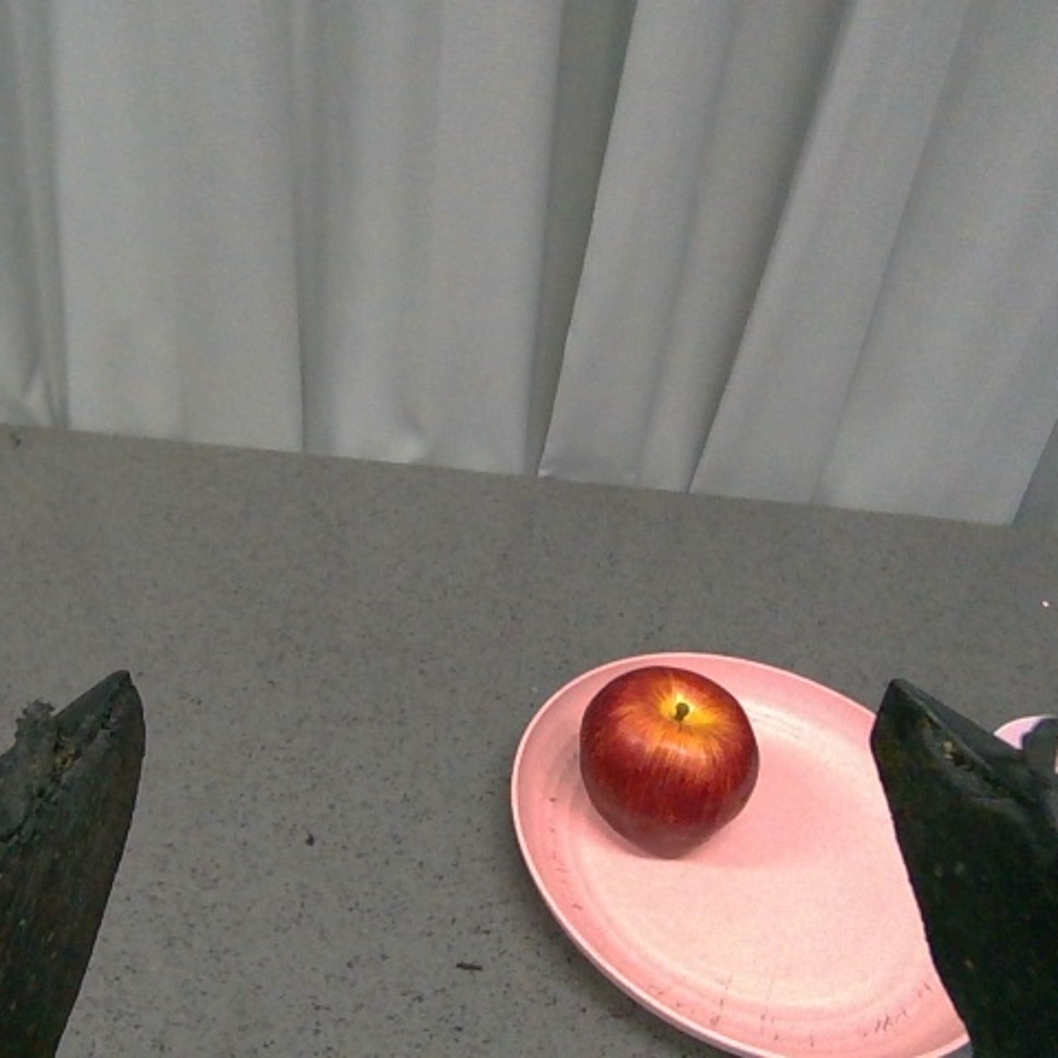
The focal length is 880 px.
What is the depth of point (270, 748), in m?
0.469
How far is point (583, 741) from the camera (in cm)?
41.3
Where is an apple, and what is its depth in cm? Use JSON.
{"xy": [668, 750], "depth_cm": 38.3}
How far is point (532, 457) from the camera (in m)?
0.739
